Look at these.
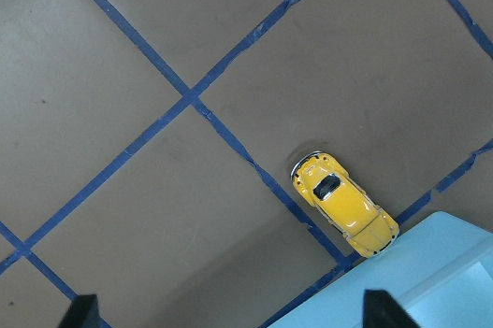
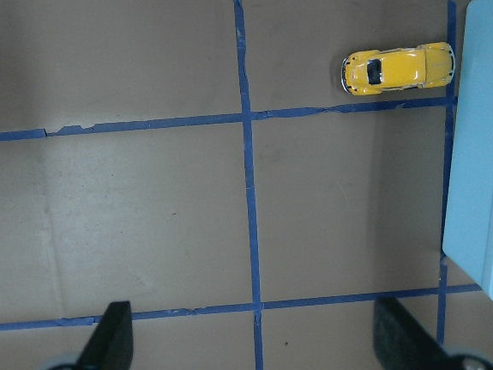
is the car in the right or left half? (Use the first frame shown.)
right

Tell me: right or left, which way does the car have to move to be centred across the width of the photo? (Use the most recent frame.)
left

